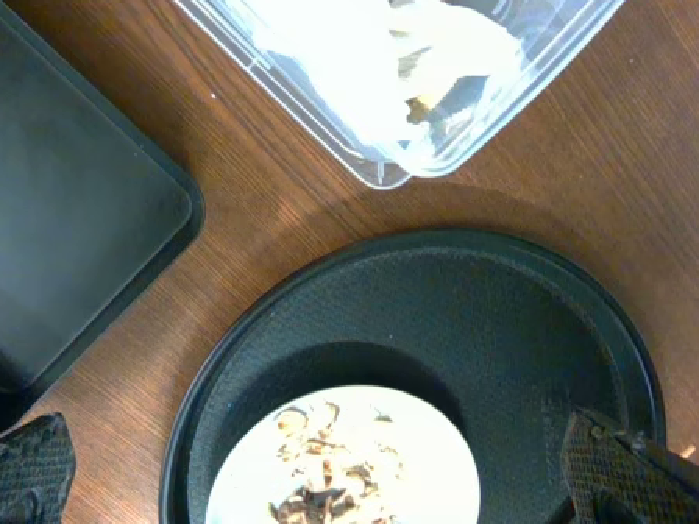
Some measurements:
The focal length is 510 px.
Horizontal direction the round black tray at (454, 315) must be moved in the image to align with the gripper: left.
With the round black tray at (454, 315) as the reference, the shallow black rectangular tray at (14, 211) lies to the left in the picture.
Vertical direction in the photo, the shallow black rectangular tray at (14, 211) to the round black tray at (454, 315): down.
